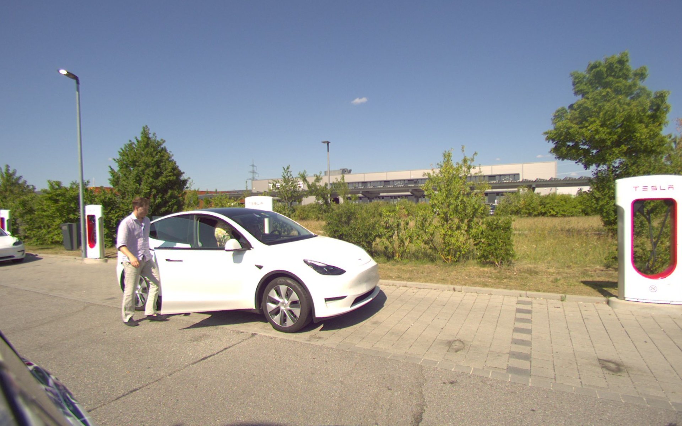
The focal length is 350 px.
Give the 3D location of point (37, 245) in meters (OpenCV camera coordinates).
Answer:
(-15.27, 1.70, 18.16)

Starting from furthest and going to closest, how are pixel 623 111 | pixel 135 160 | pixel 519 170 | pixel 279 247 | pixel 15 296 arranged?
1. pixel 519 170
2. pixel 135 160
3. pixel 623 111
4. pixel 15 296
5. pixel 279 247

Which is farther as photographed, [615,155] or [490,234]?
[615,155]

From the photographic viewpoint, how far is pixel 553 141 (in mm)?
11426

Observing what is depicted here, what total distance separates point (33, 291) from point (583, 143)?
48.2 feet

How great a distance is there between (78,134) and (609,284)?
1512 centimetres

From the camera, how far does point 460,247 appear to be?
26.7 ft

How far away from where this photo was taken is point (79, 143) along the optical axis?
11.9m

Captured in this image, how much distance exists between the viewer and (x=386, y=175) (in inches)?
2888

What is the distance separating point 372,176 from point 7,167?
188 ft

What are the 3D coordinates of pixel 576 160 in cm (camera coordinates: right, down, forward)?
(707, -147, 1042)

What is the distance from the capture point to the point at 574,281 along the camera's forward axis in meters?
6.74

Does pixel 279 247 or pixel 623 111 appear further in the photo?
pixel 623 111

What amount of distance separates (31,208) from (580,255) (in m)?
23.1

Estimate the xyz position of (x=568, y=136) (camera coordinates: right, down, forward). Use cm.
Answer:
(677, -212, 1031)

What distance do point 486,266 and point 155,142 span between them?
59.0 feet

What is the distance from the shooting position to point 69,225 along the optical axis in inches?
659

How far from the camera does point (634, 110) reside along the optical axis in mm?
8843

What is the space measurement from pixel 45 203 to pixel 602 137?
71.1 ft

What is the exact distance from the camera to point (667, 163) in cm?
914

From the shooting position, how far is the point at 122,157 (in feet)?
60.0

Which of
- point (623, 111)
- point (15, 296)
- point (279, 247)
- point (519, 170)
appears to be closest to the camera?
point (279, 247)

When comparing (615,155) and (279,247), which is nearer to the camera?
(279,247)
